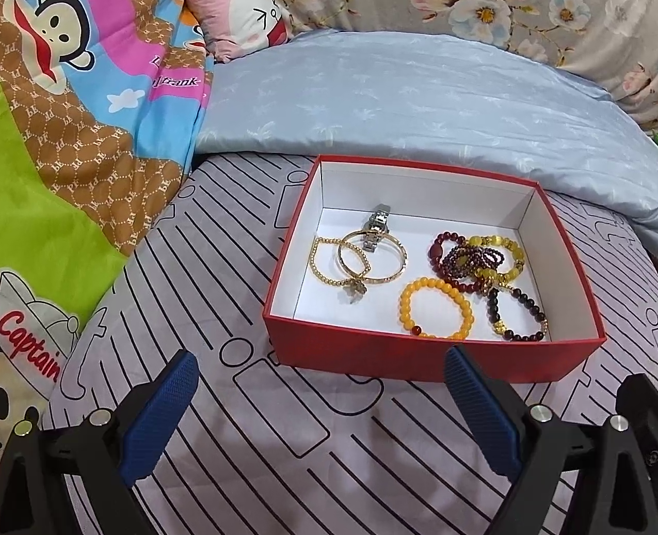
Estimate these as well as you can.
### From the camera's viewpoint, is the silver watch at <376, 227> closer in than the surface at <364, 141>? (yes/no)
yes

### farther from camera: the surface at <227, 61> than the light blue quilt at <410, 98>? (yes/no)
yes

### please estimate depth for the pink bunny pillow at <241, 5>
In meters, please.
I'd say 0.622m.

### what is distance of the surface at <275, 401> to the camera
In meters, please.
0.200m from the camera.

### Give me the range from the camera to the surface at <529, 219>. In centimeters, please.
About 28.1cm from the camera.

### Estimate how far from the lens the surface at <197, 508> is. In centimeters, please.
It's 14.8cm away.

